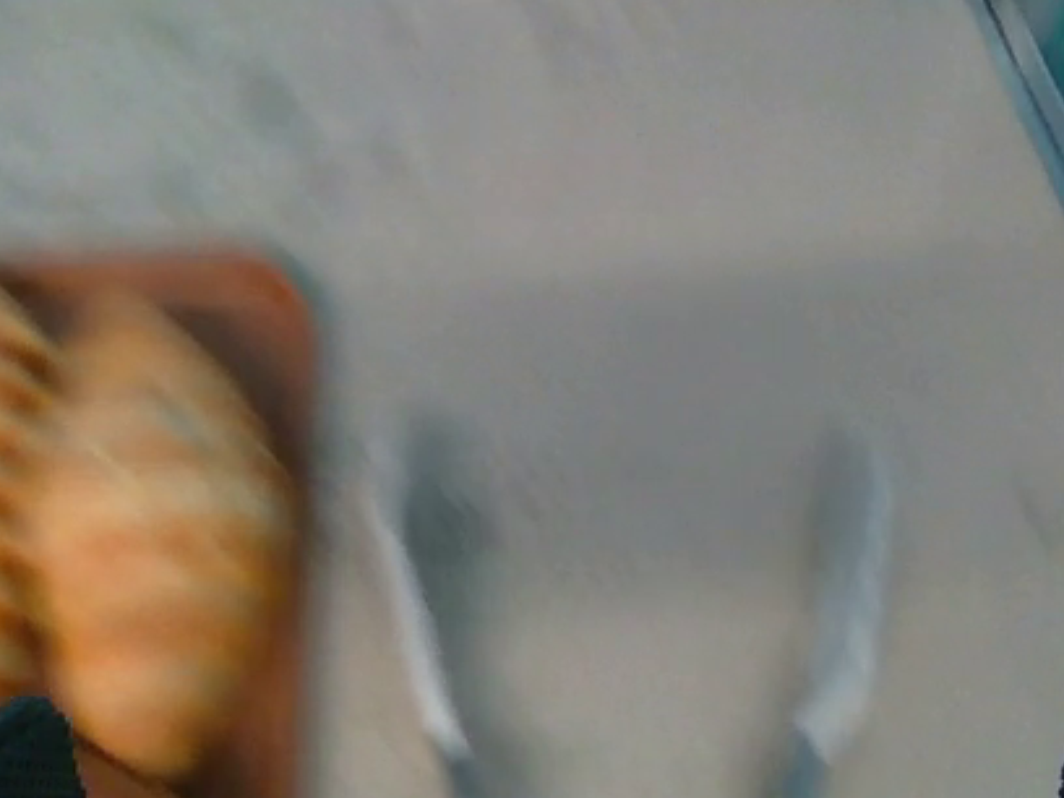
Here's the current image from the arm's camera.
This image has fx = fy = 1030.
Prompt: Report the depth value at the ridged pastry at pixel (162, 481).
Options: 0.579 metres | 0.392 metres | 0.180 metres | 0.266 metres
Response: 0.266 metres

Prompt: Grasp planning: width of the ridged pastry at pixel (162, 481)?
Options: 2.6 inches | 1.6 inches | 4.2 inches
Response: 2.6 inches

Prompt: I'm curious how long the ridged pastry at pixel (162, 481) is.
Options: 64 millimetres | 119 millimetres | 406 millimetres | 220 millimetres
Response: 119 millimetres

